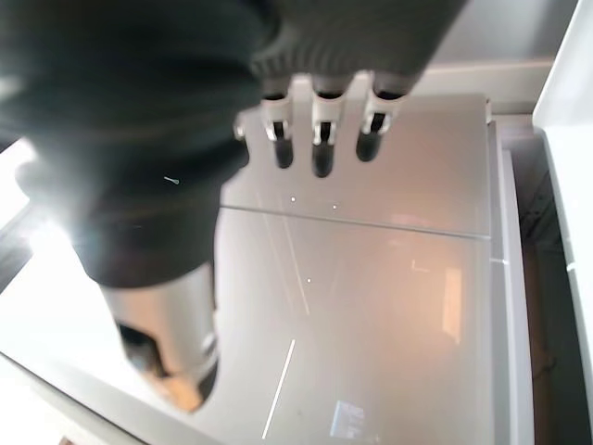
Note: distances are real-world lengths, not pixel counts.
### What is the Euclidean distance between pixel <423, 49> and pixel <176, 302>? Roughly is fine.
Around 4in

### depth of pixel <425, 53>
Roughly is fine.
Around 3in

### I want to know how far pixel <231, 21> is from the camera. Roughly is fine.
Around 2in

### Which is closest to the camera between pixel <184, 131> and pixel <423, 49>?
Pixel <184, 131>

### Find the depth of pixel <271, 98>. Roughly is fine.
Around 6in

